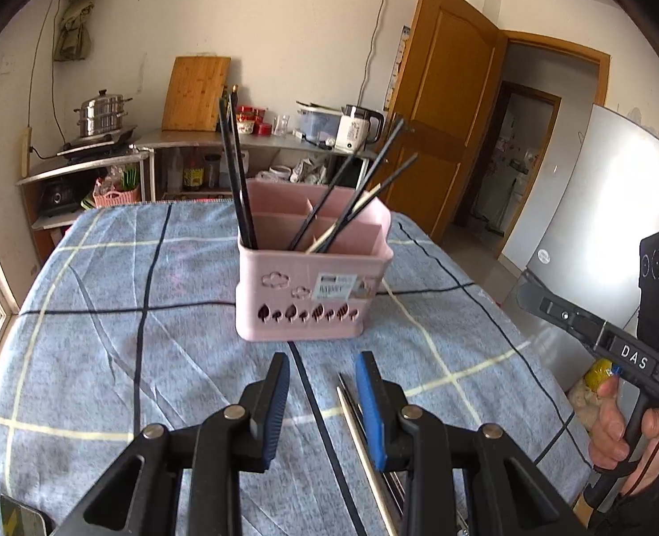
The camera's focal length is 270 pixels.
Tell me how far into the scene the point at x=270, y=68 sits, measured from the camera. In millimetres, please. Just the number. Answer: 1191
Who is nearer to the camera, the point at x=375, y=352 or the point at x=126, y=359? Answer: point at x=126, y=359
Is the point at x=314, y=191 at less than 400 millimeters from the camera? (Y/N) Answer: Y
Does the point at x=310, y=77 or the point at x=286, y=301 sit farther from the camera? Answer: point at x=310, y=77
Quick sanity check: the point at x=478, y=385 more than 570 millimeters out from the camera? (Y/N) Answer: N
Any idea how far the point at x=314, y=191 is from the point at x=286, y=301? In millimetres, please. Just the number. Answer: 124
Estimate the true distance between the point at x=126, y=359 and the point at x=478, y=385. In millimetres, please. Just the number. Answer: 392
